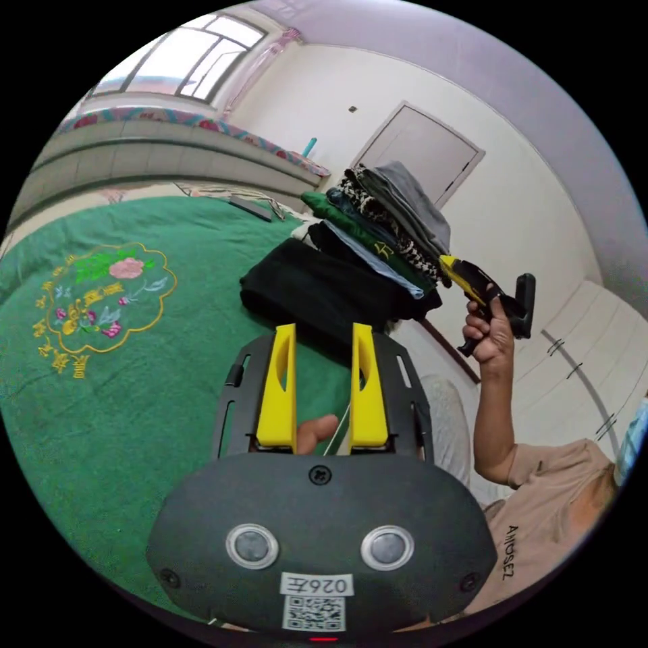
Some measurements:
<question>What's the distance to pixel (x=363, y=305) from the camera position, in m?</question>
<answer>around 0.434 m</answer>
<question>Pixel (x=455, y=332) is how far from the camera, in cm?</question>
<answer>around 214.9 cm</answer>
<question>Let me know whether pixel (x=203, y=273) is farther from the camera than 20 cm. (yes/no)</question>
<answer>yes</answer>
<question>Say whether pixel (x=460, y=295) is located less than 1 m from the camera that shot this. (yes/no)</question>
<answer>no</answer>
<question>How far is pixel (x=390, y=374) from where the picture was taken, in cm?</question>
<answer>around 8.7 cm</answer>
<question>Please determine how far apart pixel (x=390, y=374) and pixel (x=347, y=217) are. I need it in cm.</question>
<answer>around 52.2 cm</answer>
